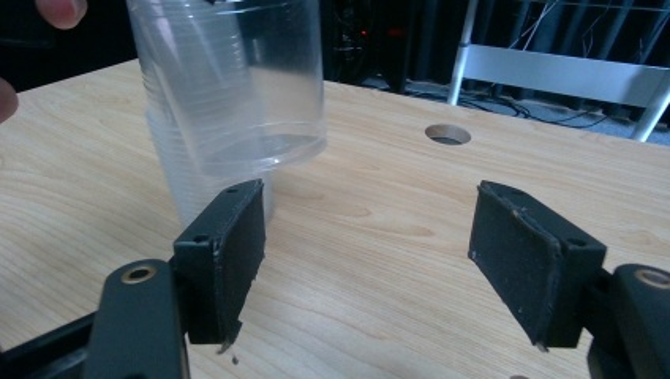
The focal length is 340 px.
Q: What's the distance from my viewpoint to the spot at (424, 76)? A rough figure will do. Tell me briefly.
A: Somewhere near 213 cm.
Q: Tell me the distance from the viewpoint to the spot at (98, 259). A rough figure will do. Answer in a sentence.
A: That's 23 cm.
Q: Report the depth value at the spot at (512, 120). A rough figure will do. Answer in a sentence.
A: Its depth is about 41 cm.
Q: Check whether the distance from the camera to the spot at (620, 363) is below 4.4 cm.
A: No
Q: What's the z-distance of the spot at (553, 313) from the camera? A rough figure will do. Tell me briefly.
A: Depth: 7 cm.
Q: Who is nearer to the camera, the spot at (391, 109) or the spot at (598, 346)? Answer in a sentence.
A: The spot at (598, 346) sits closer.
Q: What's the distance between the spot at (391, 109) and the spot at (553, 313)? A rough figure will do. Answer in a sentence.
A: They're about 39 cm apart.
